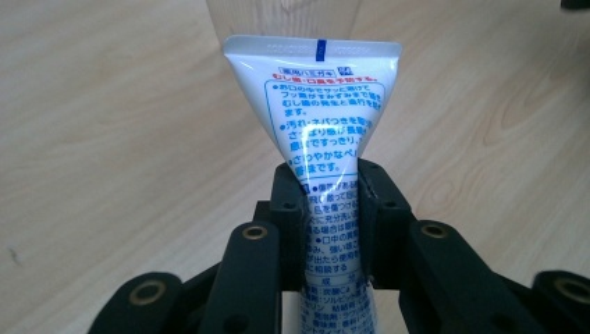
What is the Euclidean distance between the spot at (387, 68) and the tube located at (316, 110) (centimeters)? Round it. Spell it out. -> three centimetres
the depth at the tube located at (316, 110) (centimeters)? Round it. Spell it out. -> ten centimetres
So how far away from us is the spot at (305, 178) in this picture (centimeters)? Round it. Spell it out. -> nine centimetres
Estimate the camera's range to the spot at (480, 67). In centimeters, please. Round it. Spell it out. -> thirty centimetres
